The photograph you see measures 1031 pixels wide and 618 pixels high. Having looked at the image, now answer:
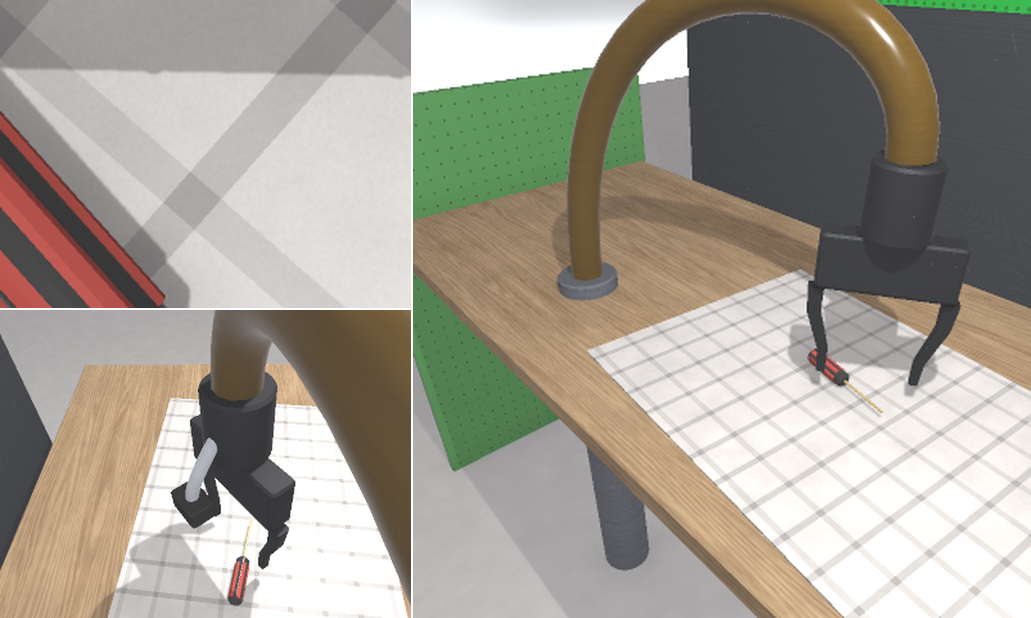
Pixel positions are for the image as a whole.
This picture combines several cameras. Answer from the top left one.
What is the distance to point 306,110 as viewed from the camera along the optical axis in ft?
0.498

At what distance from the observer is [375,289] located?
15.6 centimetres

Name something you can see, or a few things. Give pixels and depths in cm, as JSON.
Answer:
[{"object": "screwdriver", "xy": [30, 241], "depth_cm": 14.0}]

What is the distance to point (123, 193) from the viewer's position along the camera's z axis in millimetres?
156

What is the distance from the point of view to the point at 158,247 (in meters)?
0.157

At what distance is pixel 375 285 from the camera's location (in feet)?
0.510

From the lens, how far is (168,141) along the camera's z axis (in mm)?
155

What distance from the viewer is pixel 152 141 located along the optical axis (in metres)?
0.155
